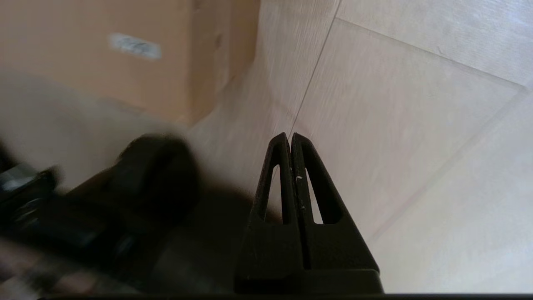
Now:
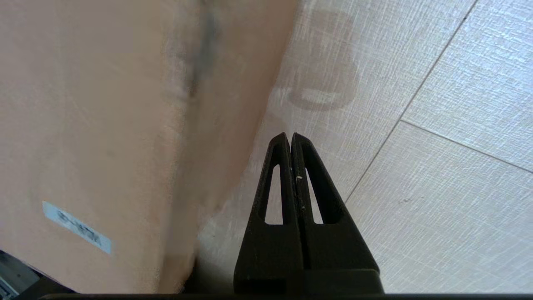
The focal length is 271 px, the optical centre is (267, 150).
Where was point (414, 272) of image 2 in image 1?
[360, 151]
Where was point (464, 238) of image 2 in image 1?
[390, 114]
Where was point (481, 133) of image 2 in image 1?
[389, 22]
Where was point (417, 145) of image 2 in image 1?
[348, 37]
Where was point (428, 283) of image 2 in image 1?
[371, 159]
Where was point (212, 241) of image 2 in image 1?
[210, 146]
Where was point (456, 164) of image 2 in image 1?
[377, 50]
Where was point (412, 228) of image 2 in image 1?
[354, 111]
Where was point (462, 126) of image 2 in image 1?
[376, 18]
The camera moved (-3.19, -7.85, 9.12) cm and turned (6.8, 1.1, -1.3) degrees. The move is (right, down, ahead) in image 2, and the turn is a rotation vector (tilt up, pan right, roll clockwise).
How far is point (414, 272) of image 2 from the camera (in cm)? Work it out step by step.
Same point in image 1: (360, 151)
Lens distortion: small
Corrected for the turn = (360, 151) rotated by (-6.8, -1.1, 1.3) degrees = (355, 185)
Disparity in y = 185 - 272 = -87 px
Pixels from centre = 185 - 150 = 35 px
Depth = (focal length · move down - pixels from centre · move ahead) / disparity = (271 · (-7.85) - 35 · 9.12) / (-87) = (-2127.35 - 319.2) / (-87) = -2446.55 / (-87) = 28.1 cm
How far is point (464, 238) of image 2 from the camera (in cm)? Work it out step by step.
Same point in image 1: (390, 114)
Lens distortion: small
Corrected for the turn = (390, 114) rotated by (-6.8, -1.1, 1.3) degrees = (383, 149)
Disparity in y = 149 - 238 = -89 px
Pixels from centre = 149 - 150 = -1 px
Depth = (focal length · move down - pixels from centre · move ahead) / disparity = (271 · (-7.85) - (-1) · 9.12) / (-89) = (-2127.35 - (-9.12)) / (-89) = -2118.23 / (-89) = 23.8 cm
